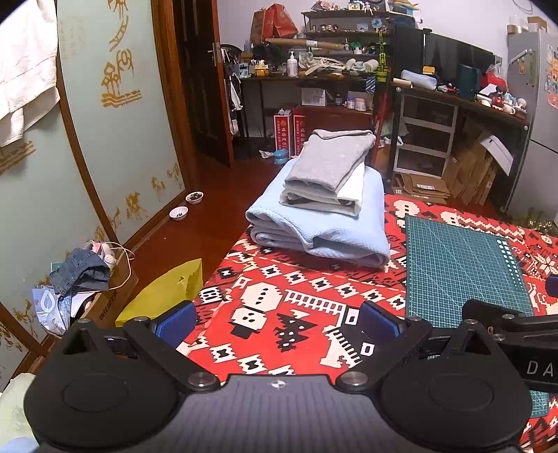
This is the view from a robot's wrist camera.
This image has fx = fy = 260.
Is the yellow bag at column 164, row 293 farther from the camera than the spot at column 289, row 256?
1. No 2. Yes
2.

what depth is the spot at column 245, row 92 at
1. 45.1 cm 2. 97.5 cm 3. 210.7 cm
3.

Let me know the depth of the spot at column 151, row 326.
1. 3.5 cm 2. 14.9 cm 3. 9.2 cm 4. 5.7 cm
3.

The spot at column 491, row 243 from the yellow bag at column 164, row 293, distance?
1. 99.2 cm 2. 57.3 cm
1.

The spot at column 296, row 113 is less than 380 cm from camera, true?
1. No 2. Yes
2.

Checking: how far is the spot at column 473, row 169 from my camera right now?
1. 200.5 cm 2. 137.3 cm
2.

